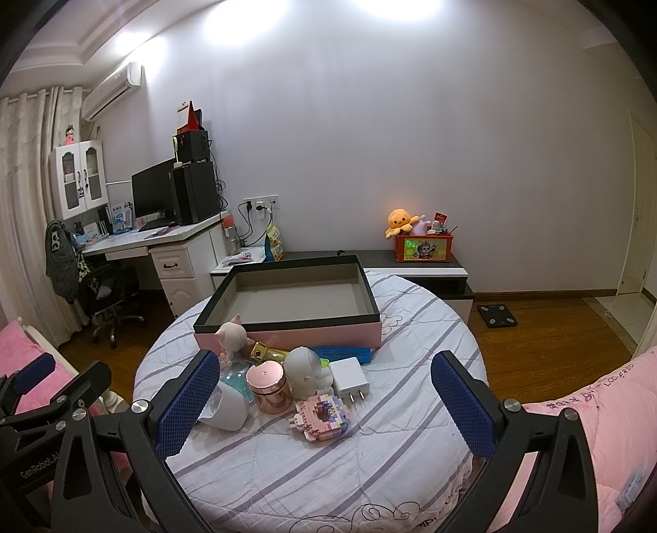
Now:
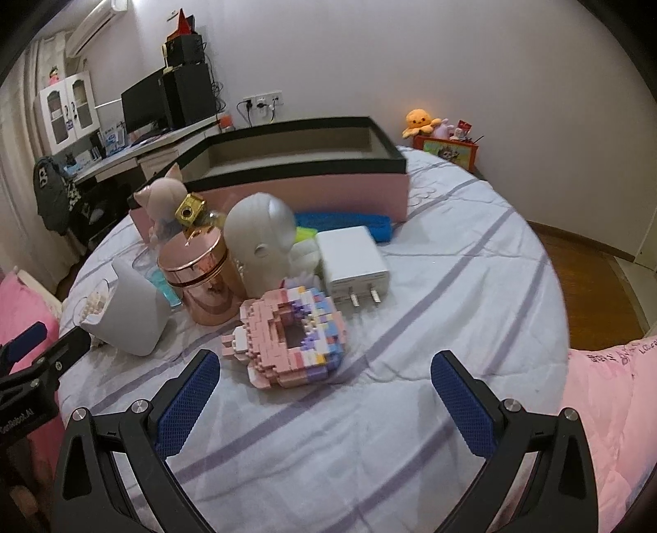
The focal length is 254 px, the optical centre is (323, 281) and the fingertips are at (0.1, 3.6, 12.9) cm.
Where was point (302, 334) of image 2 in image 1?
[328, 415]
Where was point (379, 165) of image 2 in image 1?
[363, 319]
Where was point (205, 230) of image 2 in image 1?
[271, 365]
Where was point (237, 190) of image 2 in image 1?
[277, 334]
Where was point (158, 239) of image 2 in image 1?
[231, 363]
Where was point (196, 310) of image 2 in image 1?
[266, 405]
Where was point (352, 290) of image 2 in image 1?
[350, 393]
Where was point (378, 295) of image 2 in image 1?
[363, 395]
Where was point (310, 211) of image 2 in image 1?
[322, 346]
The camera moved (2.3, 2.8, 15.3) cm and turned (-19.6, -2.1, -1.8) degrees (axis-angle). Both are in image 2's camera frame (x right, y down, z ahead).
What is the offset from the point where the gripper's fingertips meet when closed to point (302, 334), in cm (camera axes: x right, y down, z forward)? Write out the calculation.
Same point in image 1: (328, 415)
Lens distortion: large, but it mostly cancels out here
Corrected for the turn = (328, 415) rotated by (19.6, 2.1, 1.8) degrees = (334, 318)
Disparity in x = 334 - 302 = 32 px
Pixels from centre = 334 - 323 = 11 px
Depth = (focal length × move right - pixels from centre × move ahead) / disparity = (254 × 2.3 - 11 × 15.3) / 32 = (584.2 - 168.3) / 32 = 415.9 / 32 = 13.0 cm
Right of the camera = (x - centre x) × depth / focal length = (302 - 323) × 13.0 / 254 = -1.1 cm
Down from the camera = (y - centre y) × depth / focal length = (334 - 281) × 13.0 / 254 = 2.7 cm
Offset = (right, down, depth) - fingertips = (-1.1, 2.7, 13.0) - (0.1, 3.6, 12.9) = (-1.2, -0.9, 0.1) cm
Is that point where the fingertips would close? yes
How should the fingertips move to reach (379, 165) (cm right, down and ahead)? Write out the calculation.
Same point in image 1: (363, 319)
Lens distortion: too large to triangulate
Depth by eye ≈ 18.0 cm
Right of the camera ≈ 4.3 cm
Down from the camera ≈ -9.0 cm
Offset = (right, down, depth) - fingertips = (4.3, -9.0, 18.0) - (0.1, 3.6, 12.9) = (4.2, -12.6, 5.1) cm
Is that point where the fingertips would close? no
